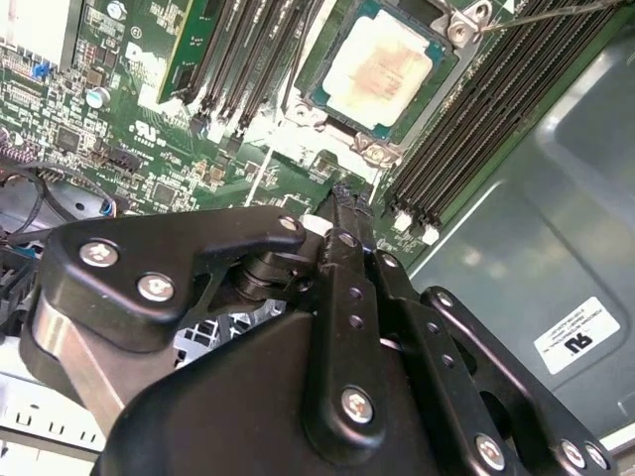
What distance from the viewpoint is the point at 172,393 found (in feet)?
0.18

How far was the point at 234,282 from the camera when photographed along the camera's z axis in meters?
0.11

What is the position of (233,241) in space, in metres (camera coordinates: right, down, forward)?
(-0.020, 0.001, 0.094)

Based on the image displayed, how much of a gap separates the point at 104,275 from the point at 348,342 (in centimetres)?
4.5

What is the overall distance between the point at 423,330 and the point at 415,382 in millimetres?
13

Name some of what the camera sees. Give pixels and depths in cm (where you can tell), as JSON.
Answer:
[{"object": "thin wire lever", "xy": [557, 11]}, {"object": "cpu", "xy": [383, 69], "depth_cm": 18.9}]

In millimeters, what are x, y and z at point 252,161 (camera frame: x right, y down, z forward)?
(-36, -43, 225)

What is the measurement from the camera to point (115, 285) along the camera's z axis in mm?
65

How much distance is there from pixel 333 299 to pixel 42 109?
212 mm

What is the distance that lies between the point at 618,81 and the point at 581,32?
0.03 m

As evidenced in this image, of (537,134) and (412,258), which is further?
(412,258)

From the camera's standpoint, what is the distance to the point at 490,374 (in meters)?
0.10

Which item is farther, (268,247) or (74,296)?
(268,247)

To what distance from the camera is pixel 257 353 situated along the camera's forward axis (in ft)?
0.23

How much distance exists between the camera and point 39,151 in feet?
0.73

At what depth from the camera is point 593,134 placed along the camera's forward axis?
180 millimetres

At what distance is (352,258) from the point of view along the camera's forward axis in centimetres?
11.5

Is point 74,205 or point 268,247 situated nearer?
point 268,247
